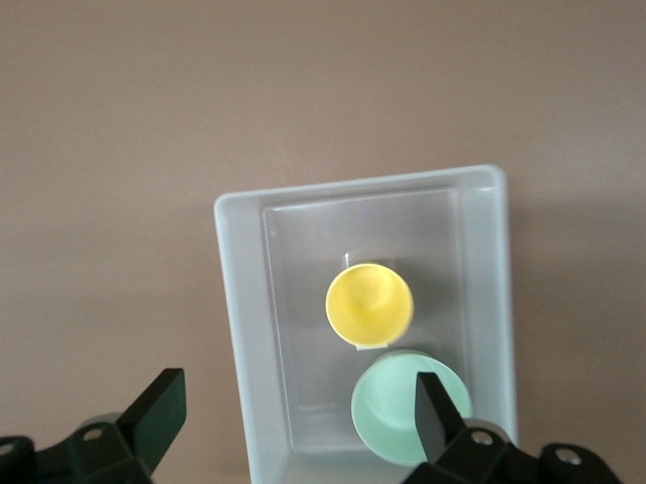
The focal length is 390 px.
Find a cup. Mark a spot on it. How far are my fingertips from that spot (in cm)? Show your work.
Where the fingertips would meet: pixel (301, 394), depth ≈ 16.4 cm
Cup: pixel (368, 299), depth ≈ 40.2 cm
Forward = object depth - fingertip depth = 40.2 - 16.4 = 23.8 cm
Right of the fingertips ≈ 5.4 cm
Down from the fingertips ≈ -0.7 cm
Straight-line distance = √(forward² + right² + down²) = √(23.8² + 5.4² + (-0.7)²) = 24.4 cm
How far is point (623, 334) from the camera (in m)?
0.401
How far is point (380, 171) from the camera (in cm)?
40.8
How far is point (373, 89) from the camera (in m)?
0.400
